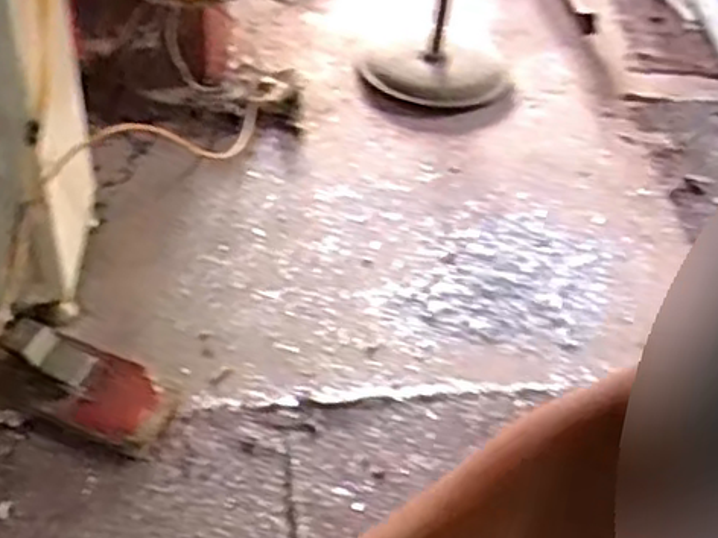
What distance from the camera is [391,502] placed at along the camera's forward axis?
70.87 inches

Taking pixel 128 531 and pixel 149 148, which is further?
pixel 149 148

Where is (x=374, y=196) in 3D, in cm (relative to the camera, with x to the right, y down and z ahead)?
(4.0, -18.6, 241.8)

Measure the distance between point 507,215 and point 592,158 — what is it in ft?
1.179

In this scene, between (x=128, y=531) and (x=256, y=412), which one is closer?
(x=128, y=531)

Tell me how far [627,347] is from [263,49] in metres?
1.449

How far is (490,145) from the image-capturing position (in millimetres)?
2613

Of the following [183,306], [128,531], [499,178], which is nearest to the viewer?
[128,531]

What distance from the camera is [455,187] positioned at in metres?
2.487

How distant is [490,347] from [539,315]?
0.516 ft

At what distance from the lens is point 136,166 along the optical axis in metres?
2.432

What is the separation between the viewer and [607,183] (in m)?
2.554

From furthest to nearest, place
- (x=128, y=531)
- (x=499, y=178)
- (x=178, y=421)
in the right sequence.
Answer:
(x=499, y=178)
(x=178, y=421)
(x=128, y=531)

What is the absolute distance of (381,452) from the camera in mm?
1850

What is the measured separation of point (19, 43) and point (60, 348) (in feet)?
2.167

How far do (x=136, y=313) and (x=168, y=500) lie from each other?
0.446 m

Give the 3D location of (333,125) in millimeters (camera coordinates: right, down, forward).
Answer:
(-71, -407, 2650)

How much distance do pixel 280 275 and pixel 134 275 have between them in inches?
13.12

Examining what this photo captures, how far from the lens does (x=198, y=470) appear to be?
1.788 meters

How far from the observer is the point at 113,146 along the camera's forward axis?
2.412 metres

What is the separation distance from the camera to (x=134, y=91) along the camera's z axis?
8.548ft

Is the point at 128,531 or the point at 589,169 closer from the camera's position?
the point at 128,531

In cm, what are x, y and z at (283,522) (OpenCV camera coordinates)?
(-13.7, 45.4, 173.6)
